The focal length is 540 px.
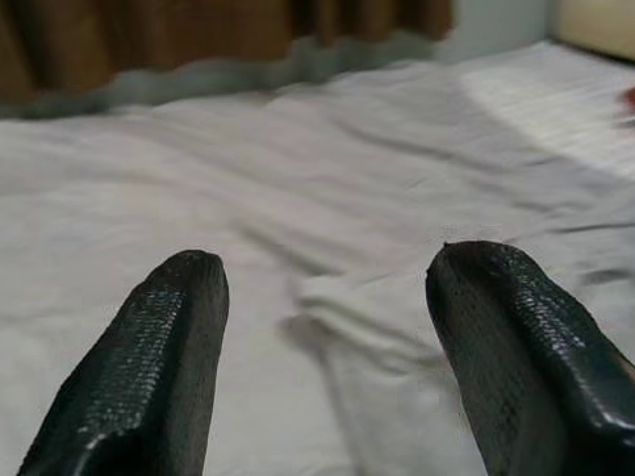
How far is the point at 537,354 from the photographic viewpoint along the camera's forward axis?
6.7 centimetres

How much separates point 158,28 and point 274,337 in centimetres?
77.3

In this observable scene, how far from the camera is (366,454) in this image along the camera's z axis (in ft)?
1.455

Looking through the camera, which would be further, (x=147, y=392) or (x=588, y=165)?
(x=588, y=165)

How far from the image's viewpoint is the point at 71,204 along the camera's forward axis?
0.802 metres

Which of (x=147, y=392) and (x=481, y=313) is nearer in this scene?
(x=147, y=392)

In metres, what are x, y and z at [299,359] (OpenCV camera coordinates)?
(-0.018, 0.119, 0.525)

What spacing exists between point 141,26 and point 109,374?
1133mm

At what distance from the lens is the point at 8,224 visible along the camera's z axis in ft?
2.524

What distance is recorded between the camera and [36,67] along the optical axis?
3.315 feet

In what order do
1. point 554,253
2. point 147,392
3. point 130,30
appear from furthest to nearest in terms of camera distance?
1. point 130,30
2. point 554,253
3. point 147,392

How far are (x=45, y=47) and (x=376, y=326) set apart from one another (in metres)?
0.892

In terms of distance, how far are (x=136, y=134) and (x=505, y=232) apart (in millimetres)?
677

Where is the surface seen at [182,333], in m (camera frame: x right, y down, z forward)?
(-0.018, 0.012, 0.069)

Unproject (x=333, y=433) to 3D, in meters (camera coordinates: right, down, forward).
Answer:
(0.013, 0.168, 0.462)

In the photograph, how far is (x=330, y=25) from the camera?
1.113 m

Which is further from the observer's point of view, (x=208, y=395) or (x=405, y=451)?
(x=405, y=451)

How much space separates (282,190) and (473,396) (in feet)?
2.451

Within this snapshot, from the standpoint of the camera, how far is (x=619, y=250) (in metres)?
0.581

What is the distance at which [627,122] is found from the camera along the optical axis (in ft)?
3.243

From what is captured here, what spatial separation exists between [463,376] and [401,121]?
954 mm

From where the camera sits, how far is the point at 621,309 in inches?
20.34

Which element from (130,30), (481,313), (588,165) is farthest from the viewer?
(130,30)
